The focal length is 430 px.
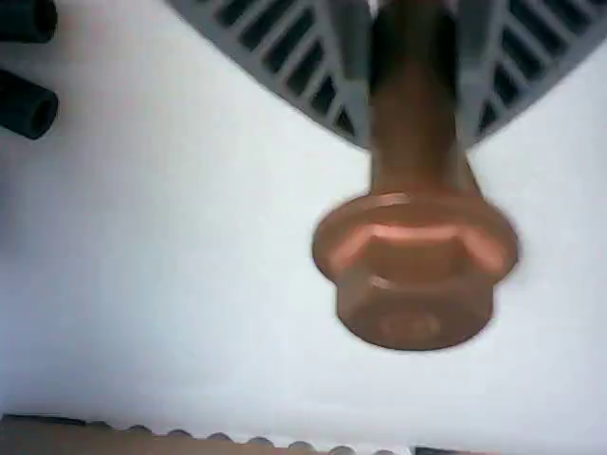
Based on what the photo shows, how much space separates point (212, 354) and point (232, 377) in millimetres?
21

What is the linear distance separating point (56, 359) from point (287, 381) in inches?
6.25

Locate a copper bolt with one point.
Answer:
(413,256)

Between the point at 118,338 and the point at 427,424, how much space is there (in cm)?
22.3

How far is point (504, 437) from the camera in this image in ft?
0.984

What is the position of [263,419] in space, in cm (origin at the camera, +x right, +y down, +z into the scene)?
(-2.7, 13.1, 29.3)

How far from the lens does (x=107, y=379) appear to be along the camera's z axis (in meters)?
0.292

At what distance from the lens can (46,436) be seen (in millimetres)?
281

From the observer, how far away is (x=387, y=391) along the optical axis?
30.3 centimetres

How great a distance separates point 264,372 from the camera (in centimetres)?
30.0

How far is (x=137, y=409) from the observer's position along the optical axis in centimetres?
28.9

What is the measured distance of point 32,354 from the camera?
29.3cm

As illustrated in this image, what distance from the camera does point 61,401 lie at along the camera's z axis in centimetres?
28.8

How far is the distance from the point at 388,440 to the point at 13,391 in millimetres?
256

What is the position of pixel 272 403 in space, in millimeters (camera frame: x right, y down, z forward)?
(-21, 121, 296)
